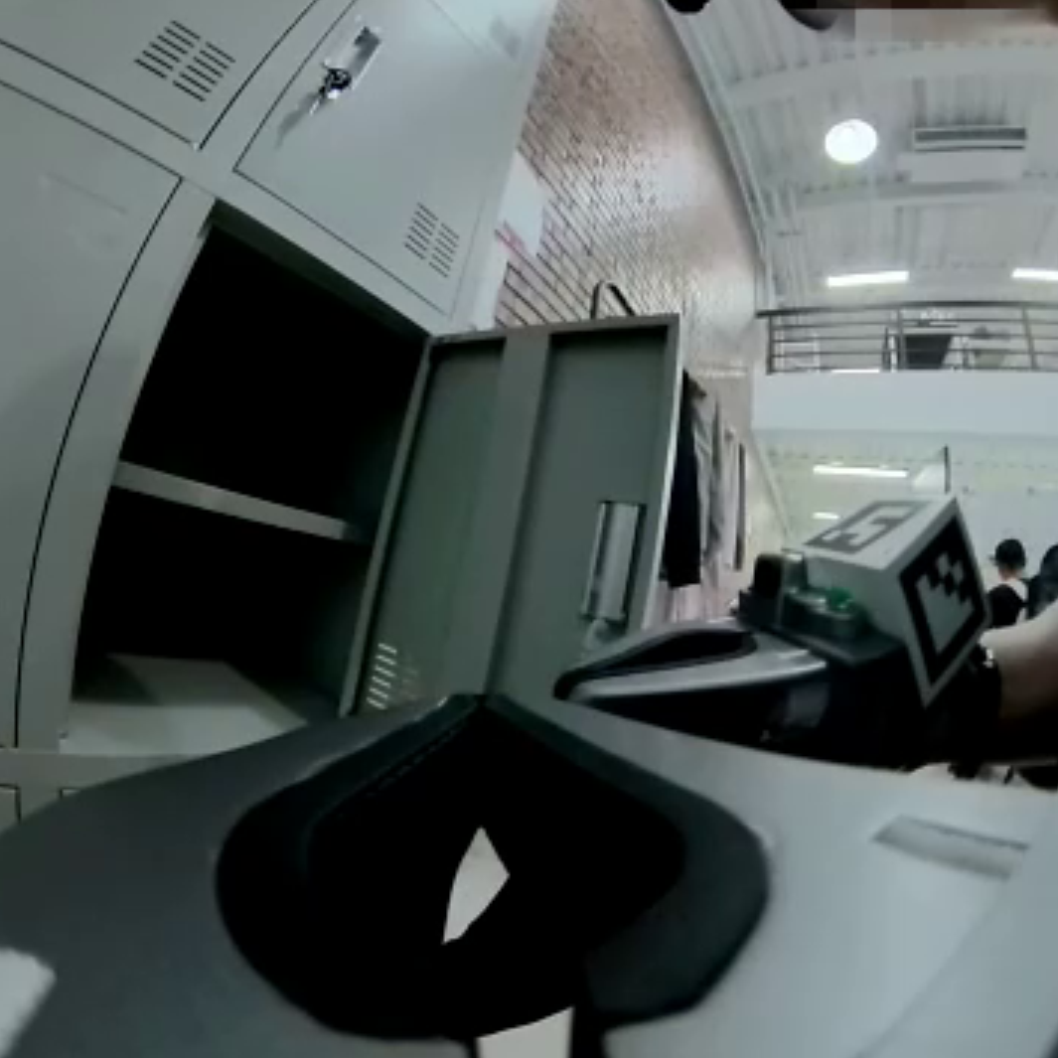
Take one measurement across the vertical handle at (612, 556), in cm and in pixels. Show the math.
Actual span ≈ 8.8 cm
Endpoints: (603, 618), (621, 503)
Span in pixels = √((621 − 603)² + (618 − 503)²) = 116 px
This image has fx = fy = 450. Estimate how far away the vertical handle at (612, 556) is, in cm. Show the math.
Distance = focal length × actual span / span in pixels = 450 × 8.8 / 116 = 34.1 cm
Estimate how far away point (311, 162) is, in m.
0.339
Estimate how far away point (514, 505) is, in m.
0.375
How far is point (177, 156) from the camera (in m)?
0.251
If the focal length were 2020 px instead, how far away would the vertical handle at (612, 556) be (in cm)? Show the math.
Distance = focal length × actual span / span in pixels = 2020 × 8.8 / 116 = 153.2 cm
